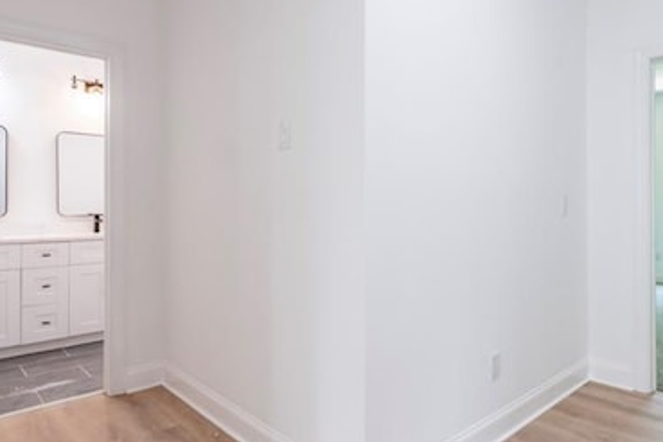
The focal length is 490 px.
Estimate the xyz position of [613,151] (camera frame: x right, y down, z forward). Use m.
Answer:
(1.85, -0.46, 3.02)

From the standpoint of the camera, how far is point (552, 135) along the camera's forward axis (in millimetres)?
2799

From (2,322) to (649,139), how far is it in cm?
476

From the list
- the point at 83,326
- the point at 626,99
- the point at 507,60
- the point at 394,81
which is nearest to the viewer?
the point at 394,81

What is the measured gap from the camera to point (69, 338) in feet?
14.0

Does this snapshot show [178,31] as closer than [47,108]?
Yes

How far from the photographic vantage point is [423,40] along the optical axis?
1.98m

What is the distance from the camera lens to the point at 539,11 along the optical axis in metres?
2.68

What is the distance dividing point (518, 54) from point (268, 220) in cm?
160

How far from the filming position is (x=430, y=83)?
2025mm

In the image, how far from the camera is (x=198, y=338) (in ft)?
9.63

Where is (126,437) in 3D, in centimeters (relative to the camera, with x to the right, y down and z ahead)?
(-101, 107, 258)

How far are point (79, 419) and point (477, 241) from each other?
2.32 metres

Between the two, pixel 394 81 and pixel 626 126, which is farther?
pixel 626 126

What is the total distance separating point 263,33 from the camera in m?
2.32

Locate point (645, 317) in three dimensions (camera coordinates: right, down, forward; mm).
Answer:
(1949, 589, 2891)

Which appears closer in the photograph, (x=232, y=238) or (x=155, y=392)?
(x=232, y=238)

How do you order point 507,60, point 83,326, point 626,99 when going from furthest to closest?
1. point 83,326
2. point 626,99
3. point 507,60

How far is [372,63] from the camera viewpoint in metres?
1.78

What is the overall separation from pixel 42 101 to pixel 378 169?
3947 mm

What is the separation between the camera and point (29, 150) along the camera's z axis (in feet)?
14.7

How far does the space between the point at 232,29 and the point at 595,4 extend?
2.40m

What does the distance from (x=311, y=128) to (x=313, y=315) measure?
78cm
